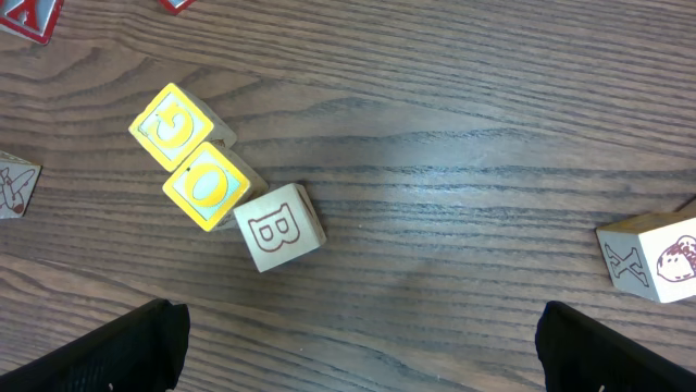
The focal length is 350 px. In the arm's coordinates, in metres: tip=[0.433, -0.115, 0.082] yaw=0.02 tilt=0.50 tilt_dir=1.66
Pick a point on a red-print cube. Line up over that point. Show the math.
Red-print cube: pixel (35, 17)
Spot straight below the gripper: (353, 270)
Error right in the image ≈ -0.169 m
Error up in the image ≈ 0.131 m
Image right, in the arm's axes = (cos(yaw), sin(yaw)) = (cos(0.02), sin(0.02)) = (1.000, 0.020)
Image up, in the arm's axes = (-sin(yaw), cos(yaw)) = (-0.020, 1.000)
Move = error right × image right + error up × image up = -0.169 × (1.000, 0.020) + 0.131 × (-0.020, 1.000) = (-0.172, 0.128) m
Goal = tip + move = (0.433, -0.115) + (-0.172, 0.128) = (0.261, 0.013) m
Length of the move = √((-0.172)² + 0.128²) = 0.214 m
Lined up to begin with (within 0.02 m)? 0.214 ≥ 0.02, so no
